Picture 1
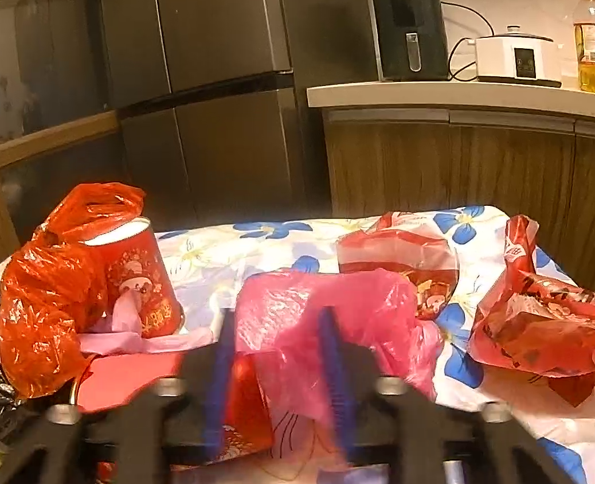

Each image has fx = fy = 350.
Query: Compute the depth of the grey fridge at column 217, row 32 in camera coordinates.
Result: 73.0 centimetres
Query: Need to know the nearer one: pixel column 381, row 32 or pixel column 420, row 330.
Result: Pixel column 420, row 330
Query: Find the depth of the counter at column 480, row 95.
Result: 60.7 centimetres
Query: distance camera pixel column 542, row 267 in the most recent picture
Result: 28.1 centimetres
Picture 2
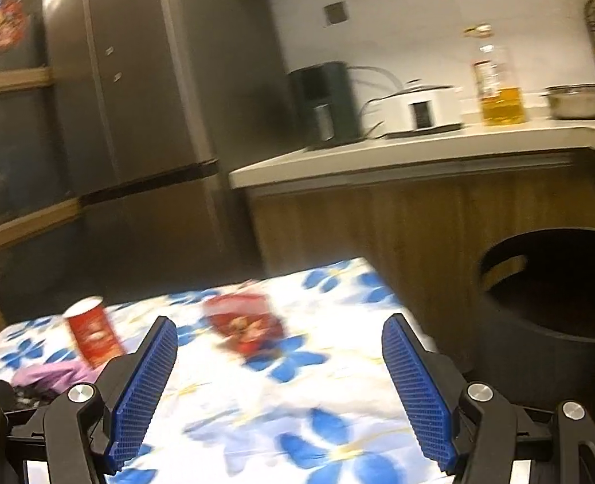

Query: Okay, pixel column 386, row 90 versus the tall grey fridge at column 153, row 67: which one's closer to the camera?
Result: The tall grey fridge at column 153, row 67
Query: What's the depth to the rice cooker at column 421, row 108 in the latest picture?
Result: 95.4 centimetres
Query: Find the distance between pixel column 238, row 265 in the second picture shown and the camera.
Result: 101.9 centimetres
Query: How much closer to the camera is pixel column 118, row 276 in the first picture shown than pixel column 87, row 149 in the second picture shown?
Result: 87.9 centimetres
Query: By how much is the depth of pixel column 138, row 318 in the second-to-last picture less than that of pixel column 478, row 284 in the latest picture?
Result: 7.6 centimetres
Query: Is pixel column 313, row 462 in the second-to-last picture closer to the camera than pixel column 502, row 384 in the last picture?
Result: Yes
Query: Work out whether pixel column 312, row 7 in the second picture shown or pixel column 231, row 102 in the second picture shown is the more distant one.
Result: Pixel column 312, row 7 in the second picture shown
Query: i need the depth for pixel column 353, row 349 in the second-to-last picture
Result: 9.5 centimetres
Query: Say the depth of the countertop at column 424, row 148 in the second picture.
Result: 77.8 centimetres
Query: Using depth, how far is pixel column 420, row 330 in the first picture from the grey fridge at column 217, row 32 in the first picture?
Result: 83.7 centimetres
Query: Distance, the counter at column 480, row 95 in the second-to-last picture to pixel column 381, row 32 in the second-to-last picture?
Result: 48.7 centimetres
